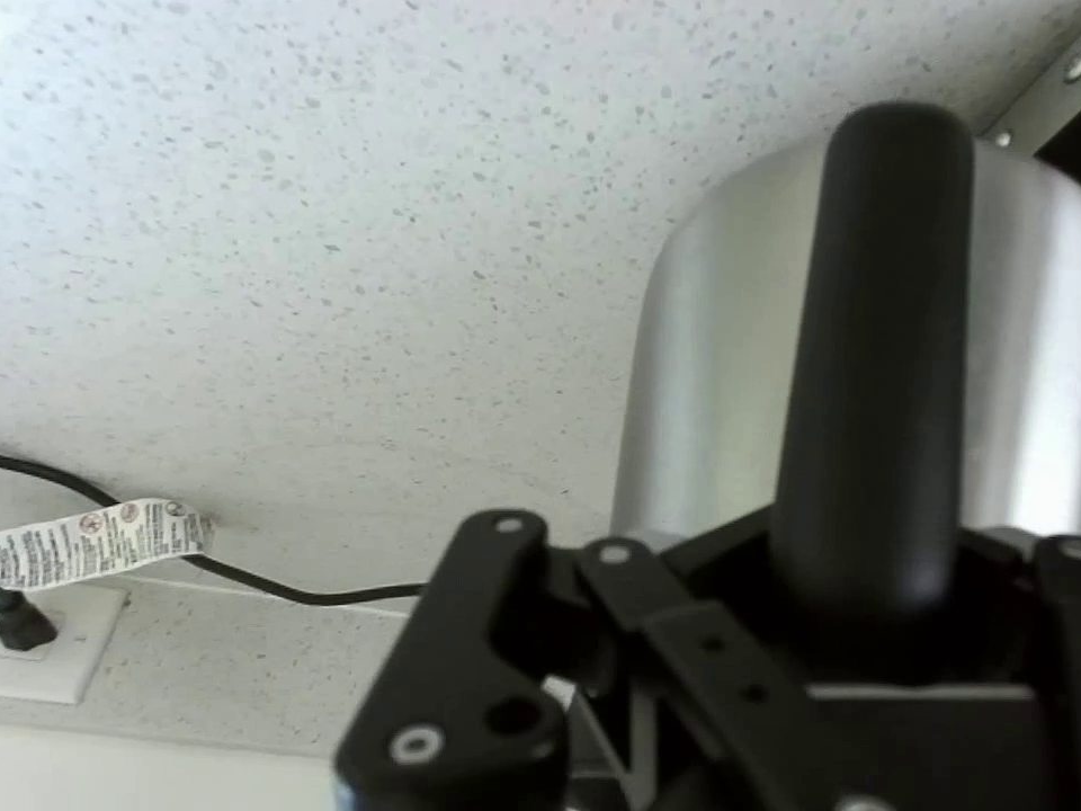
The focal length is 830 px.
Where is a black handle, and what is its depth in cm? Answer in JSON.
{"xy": [866, 497], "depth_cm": 12.4}
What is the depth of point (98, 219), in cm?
31.4
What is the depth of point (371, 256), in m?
0.324
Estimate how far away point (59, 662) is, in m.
0.533
